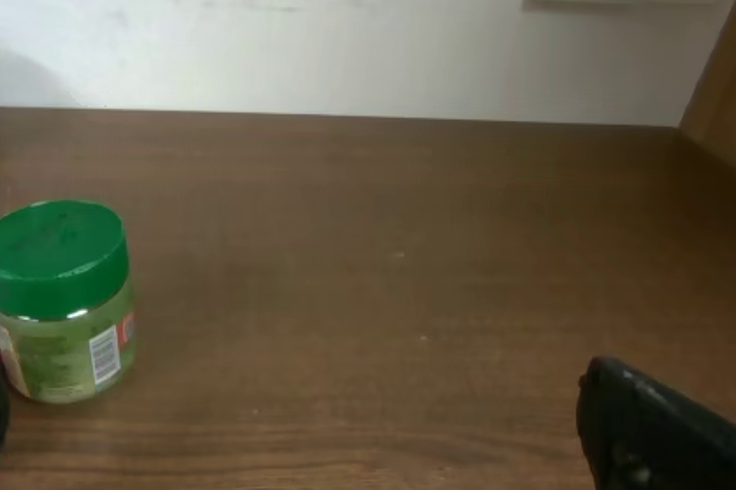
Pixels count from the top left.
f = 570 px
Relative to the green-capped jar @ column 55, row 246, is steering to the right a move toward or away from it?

away from

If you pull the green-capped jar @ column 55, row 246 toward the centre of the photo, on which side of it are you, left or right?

right

